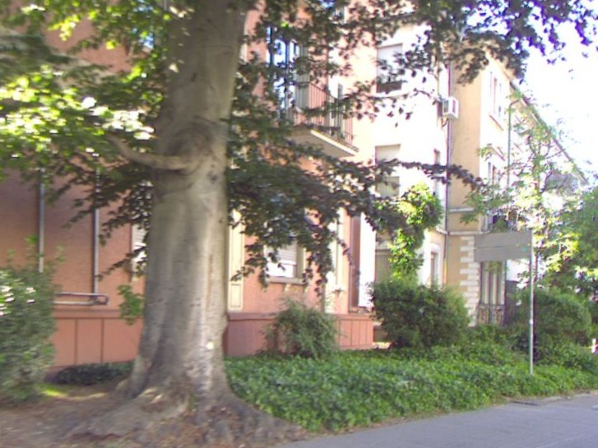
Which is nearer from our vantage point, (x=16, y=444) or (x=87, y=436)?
(x=16, y=444)

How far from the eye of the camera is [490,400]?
13.9m

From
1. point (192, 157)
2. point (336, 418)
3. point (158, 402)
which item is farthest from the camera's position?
point (336, 418)

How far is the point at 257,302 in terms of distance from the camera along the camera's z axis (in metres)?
16.8

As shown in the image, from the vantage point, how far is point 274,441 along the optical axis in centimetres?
851

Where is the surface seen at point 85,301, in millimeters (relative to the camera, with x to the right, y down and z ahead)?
(-3334, 1139, 12495)

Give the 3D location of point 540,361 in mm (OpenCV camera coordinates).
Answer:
(4808, 2726, 17637)

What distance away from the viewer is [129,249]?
10993mm

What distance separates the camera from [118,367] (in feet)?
35.2

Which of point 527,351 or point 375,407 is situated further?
point 527,351

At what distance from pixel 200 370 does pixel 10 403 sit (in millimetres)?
2104

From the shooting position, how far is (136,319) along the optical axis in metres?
9.15

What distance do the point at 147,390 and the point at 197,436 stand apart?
2.37 ft

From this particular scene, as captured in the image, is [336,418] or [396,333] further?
[396,333]

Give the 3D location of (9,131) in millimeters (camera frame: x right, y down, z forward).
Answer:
(-2896, -921, 7983)

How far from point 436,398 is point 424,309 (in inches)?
202

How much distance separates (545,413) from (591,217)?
18875 millimetres

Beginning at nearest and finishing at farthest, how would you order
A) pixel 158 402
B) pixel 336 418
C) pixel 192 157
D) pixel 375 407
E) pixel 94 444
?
pixel 94 444
pixel 158 402
pixel 192 157
pixel 336 418
pixel 375 407

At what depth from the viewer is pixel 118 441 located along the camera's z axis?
24.5 ft

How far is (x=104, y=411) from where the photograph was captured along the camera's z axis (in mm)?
7831

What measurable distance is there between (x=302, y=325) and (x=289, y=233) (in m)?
4.87

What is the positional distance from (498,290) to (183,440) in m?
29.6

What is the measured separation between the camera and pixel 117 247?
44.0 feet
